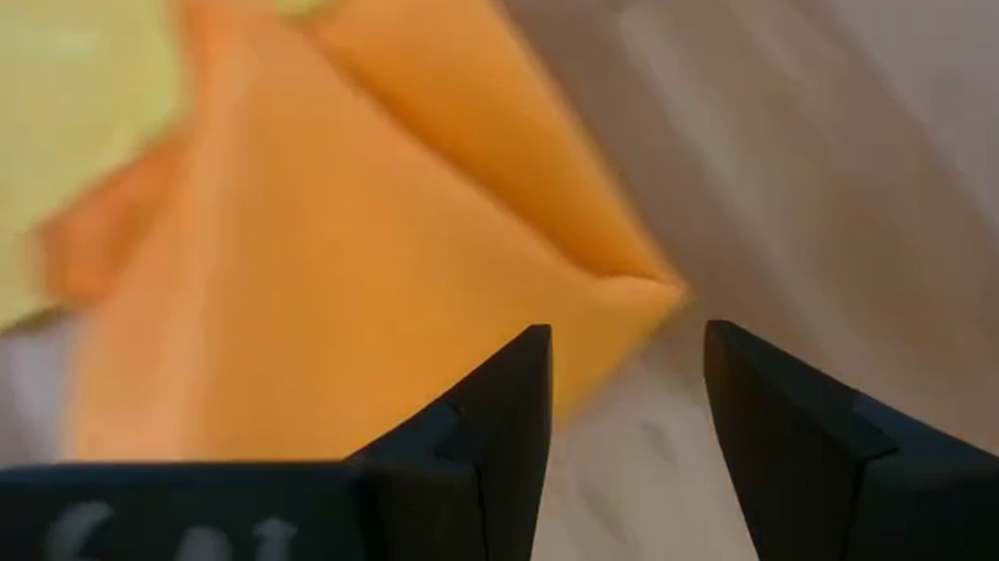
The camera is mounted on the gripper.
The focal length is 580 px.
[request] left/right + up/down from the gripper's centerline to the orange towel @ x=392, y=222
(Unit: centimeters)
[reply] 6.2 centimetres to the left, then 0.6 centimetres up
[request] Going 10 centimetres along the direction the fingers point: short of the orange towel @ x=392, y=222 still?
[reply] no
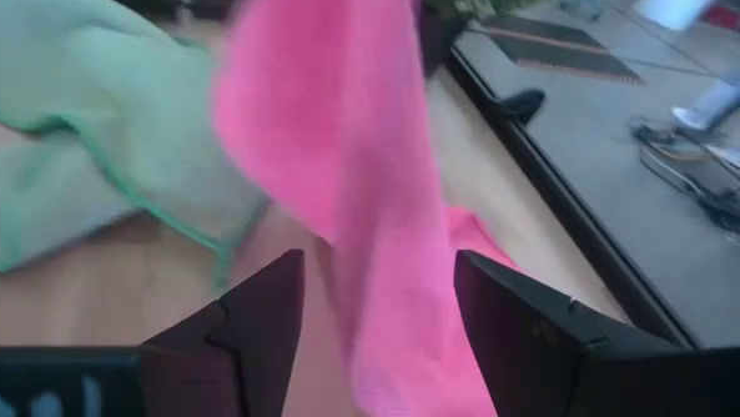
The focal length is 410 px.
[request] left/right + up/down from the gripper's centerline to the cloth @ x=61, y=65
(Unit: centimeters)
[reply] 20.4 centimetres to the left, then 4.2 centimetres up
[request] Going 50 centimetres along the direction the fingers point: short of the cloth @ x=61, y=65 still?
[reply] no
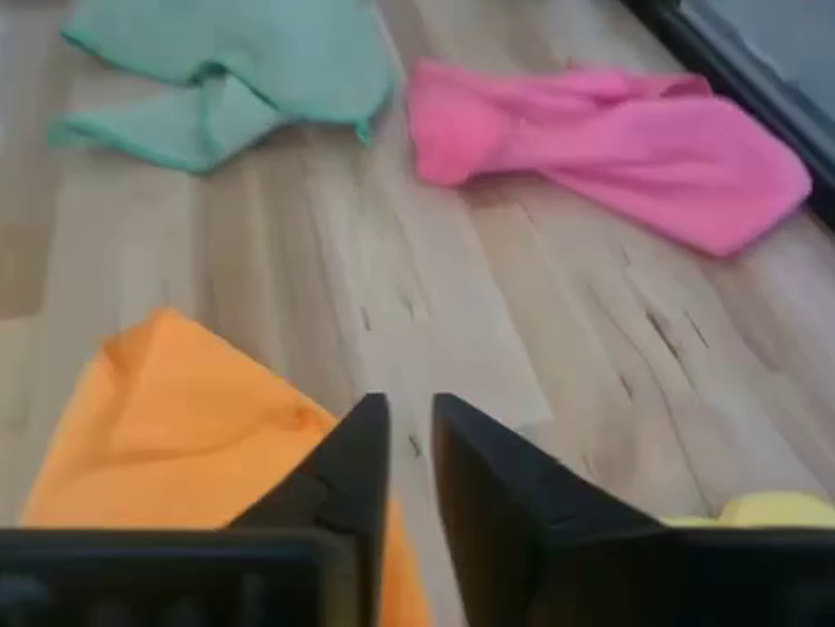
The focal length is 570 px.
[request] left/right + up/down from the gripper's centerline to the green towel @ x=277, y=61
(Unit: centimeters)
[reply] 7.0 centimetres to the left, then 8.6 centimetres up
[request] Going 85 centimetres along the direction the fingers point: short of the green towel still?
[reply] no
